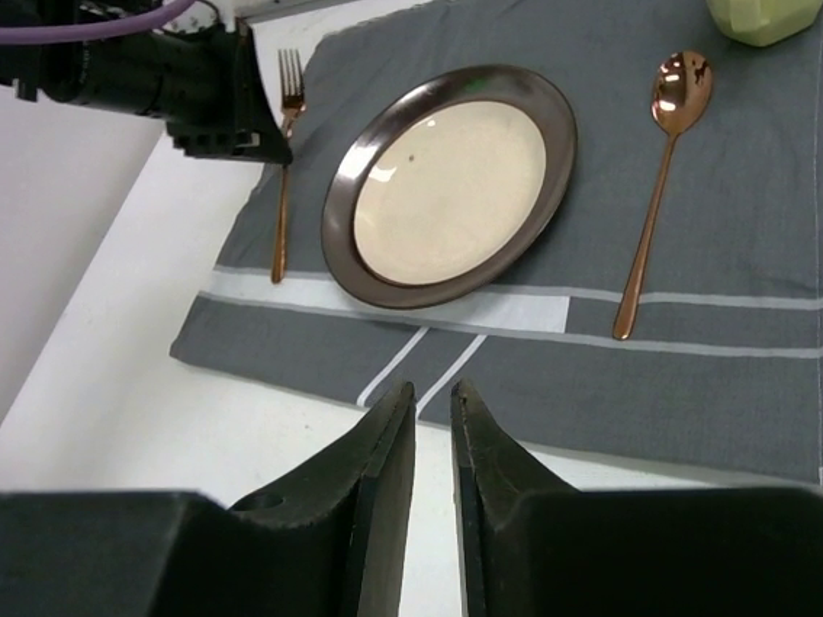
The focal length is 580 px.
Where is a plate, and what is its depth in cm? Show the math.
Pixel: (455, 179)
Edges: (345, 288), (551, 83)
Span in pixels = sqrt((551 - 345)^2 + (288 - 83)^2) = 291 px
Actual span: about 22.1 cm
Distance from the camera = focal length * actual span / span in pixels = 580 * 22.1 / 291 = 44.0 cm
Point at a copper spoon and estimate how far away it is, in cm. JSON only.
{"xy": [684, 80], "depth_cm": 38.4}
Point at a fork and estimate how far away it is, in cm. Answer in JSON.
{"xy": [291, 63], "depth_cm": 53.7}
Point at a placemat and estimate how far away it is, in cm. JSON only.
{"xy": [738, 370], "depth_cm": 30.9}
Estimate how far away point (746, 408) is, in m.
0.298
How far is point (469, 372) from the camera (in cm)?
39.3
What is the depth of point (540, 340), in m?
0.377
